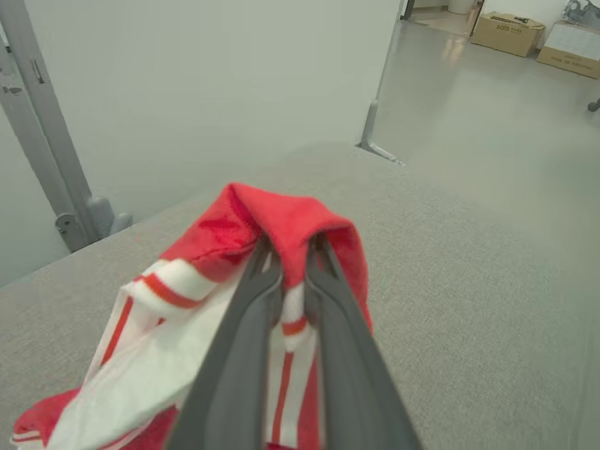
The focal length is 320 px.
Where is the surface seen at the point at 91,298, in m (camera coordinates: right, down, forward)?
(-0.183, 0.065, 0.268)

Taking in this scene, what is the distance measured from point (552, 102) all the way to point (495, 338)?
2417 millimetres

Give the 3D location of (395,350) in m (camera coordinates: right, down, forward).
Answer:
(0.085, 0.112, 0.291)

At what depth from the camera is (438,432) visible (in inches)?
9.85

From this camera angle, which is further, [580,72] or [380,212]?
[580,72]

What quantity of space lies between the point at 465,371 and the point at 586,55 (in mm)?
3268

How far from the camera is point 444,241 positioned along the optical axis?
1.343 feet

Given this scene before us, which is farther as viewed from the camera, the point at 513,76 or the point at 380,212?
the point at 513,76

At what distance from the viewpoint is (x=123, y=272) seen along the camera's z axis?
0.30m

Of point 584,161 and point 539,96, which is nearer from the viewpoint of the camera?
point 584,161

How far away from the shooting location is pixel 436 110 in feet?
5.87

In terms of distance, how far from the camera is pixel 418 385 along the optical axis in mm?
272

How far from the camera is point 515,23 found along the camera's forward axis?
2527 mm

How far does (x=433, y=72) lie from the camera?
2193mm

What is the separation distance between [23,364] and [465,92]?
93.56 inches

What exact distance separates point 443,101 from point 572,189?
827 millimetres

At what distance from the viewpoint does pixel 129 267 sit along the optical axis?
11.92 inches

